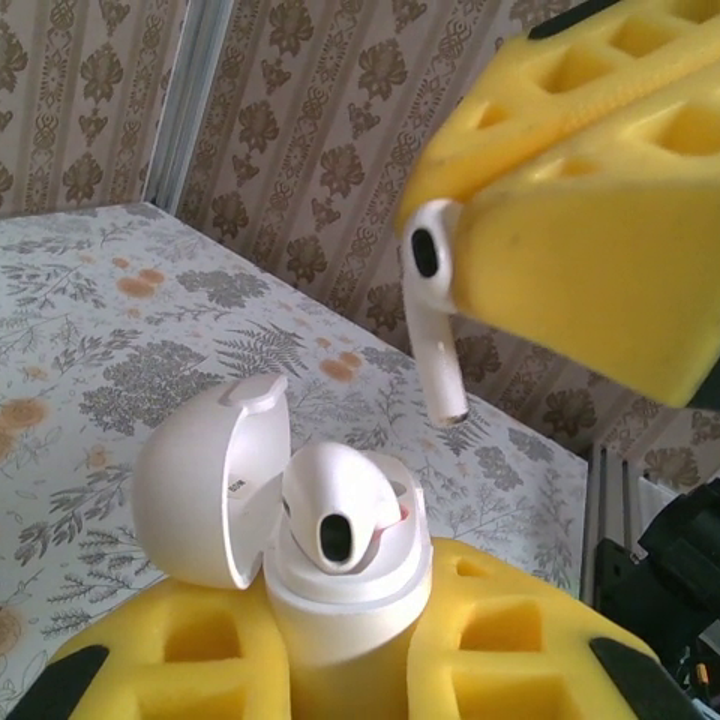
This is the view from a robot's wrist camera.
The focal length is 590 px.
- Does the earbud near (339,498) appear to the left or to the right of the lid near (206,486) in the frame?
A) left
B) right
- B)
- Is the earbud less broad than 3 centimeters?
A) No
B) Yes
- B)
